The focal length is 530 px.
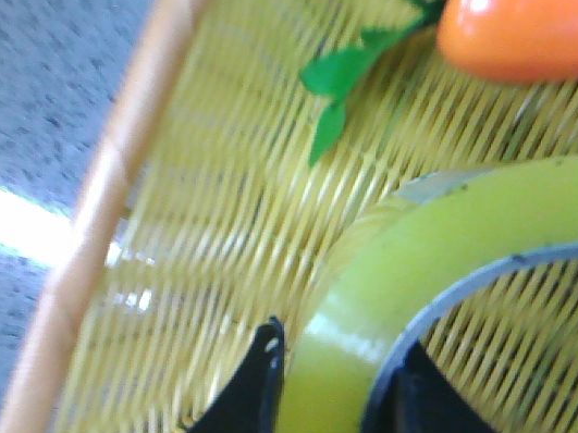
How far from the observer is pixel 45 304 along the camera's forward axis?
155 millimetres

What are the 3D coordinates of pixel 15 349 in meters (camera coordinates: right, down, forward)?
(-0.109, 0.053, 0.221)

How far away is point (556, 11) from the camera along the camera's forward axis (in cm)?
16.0

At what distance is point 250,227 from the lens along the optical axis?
0.200 meters

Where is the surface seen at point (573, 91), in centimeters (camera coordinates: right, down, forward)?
(10.9, -4.8, 20.0)

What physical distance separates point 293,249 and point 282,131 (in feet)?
0.152

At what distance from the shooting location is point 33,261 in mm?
219

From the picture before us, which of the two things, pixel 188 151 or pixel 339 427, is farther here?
pixel 188 151

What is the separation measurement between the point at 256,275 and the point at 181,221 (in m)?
0.046

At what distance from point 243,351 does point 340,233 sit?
4.43 inches

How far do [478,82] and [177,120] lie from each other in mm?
116

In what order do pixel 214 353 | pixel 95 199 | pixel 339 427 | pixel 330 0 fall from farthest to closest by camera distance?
pixel 214 353 > pixel 330 0 > pixel 95 199 > pixel 339 427

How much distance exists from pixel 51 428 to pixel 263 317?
79mm

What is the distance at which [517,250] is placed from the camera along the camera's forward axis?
84 millimetres

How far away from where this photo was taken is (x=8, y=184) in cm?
21.9

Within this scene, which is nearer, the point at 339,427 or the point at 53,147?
the point at 339,427

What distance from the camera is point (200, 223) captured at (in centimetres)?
17.9

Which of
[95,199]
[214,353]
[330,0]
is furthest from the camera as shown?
[214,353]

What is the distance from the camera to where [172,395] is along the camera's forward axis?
19.8 cm

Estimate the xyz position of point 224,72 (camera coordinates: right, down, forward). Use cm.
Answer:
(-1.9, -4.3, 16.1)

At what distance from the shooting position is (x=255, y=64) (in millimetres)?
170

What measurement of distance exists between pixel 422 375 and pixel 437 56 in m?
0.148

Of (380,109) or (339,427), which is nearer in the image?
(339,427)
